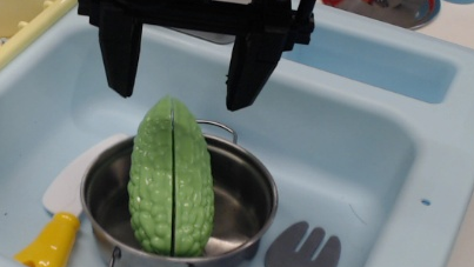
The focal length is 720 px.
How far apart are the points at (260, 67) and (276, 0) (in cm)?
2.9
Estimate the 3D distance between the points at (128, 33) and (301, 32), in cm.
7.4
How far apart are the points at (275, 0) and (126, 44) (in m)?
0.07
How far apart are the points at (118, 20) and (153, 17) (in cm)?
1.8
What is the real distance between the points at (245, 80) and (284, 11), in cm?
3.6
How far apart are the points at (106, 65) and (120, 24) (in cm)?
2.6
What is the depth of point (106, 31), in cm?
30.0
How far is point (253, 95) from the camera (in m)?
0.33
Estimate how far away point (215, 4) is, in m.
0.31
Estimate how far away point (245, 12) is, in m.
0.30
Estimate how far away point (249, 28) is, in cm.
30.5
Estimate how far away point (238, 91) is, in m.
0.32
